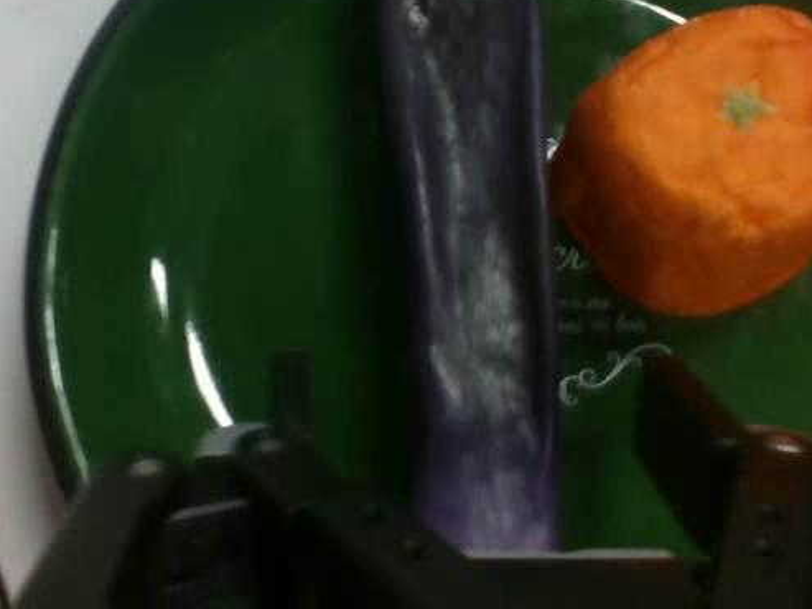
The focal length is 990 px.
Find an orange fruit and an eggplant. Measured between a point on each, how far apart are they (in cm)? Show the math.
Orange fruit: pixel (700, 155), depth ≈ 20.0 cm
Eggplant: pixel (471, 232), depth ≈ 21.5 cm
Difference in the image plane ≈ 4.6 cm
Depth difference = 21.5 - 20.0 = 1.5 cm
Total distance = √(difference in the image plane² + depth difference²) = √(4.6² + 1.5²) = 4.8 cm
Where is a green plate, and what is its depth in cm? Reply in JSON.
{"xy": [233, 198], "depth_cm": 24.7}
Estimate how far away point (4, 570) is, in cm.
23.1
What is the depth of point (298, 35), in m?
0.255
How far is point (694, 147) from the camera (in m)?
0.200
